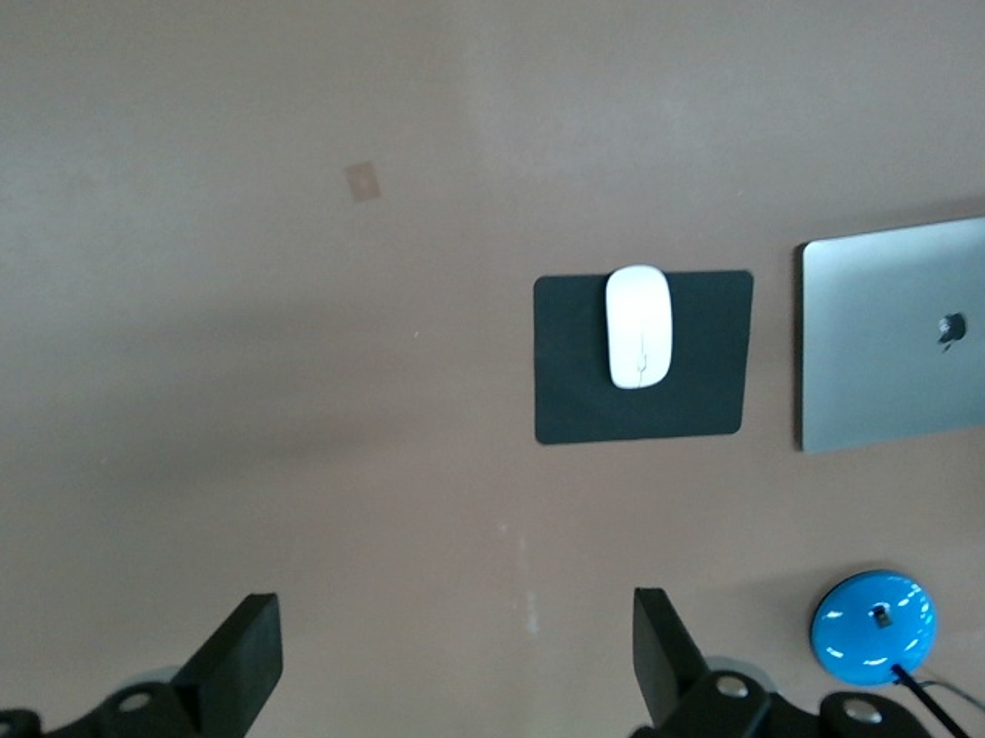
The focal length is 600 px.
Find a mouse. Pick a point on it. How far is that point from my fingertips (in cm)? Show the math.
Where the fingertips would meet: at (459, 601), depth: about 16.4 cm
Mouse: at (637, 291), depth: about 53.0 cm
Ahead = object depth - fingertip depth = 53.0 - 16.4 = 36.6 cm
Right of the fingertips: about 13.5 cm
Down from the fingertips: about -13.7 cm
Straight-line distance = sqrt(ahead^2 + right^2 + down^2) = sqrt(36.6^2 + 13.5^2 + (-13.7)^2) = 41.3 cm
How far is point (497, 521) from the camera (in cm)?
59.5
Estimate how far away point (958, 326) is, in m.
0.58
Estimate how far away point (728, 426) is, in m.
0.59
